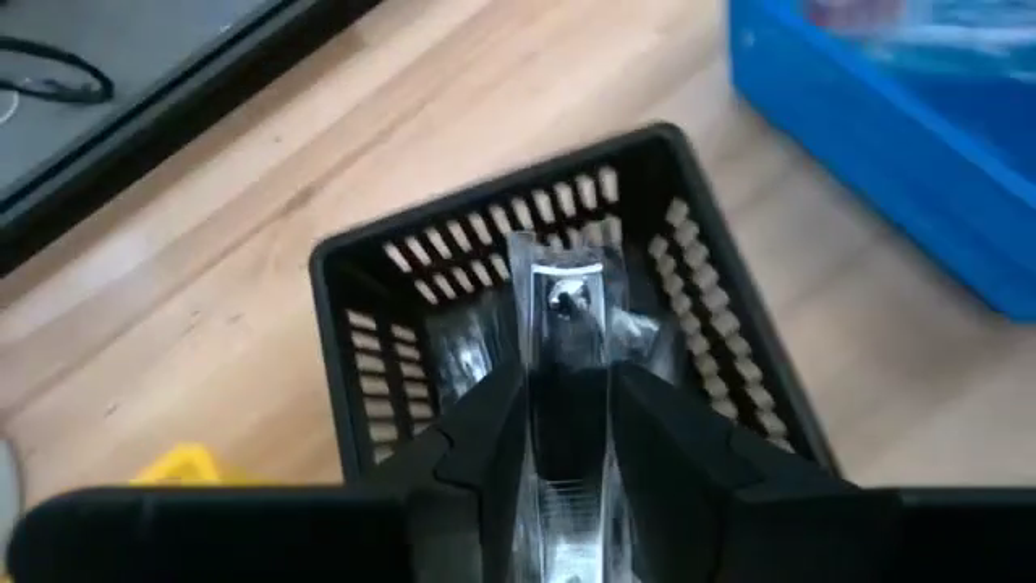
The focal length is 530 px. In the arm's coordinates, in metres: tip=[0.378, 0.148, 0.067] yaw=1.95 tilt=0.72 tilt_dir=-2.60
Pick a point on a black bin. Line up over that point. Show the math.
Black bin: pixel (365, 277)
Going straight down, the gripper lands at: (570, 387)
Gap right in the image ~ -0.064 m
Gap up in the image ~ 0.040 m
Image right, in the arm's axes = (cos(yaw), sin(yaw)) = (cos(1.95), sin(1.95)) = (-0.370, 0.929)
Image up, in the arm's axes = (-sin(yaw), cos(yaw)) = (-0.929, -0.370)
Move = gap right * image right + gap up * image up = -0.064 * (-0.370, 0.929) + 0.040 * (-0.929, -0.370) = (-0.013, -0.074) m
Target = tip + move = (0.378, 0.148) + (-0.013, -0.074) = (0.365, 0.074) m
Distance to move = sqrt((-0.013)**2 + (-0.074)**2) = 0.075 m
Lined up before moving (within 0.02 m)? 0.075 >= 0.02, so no
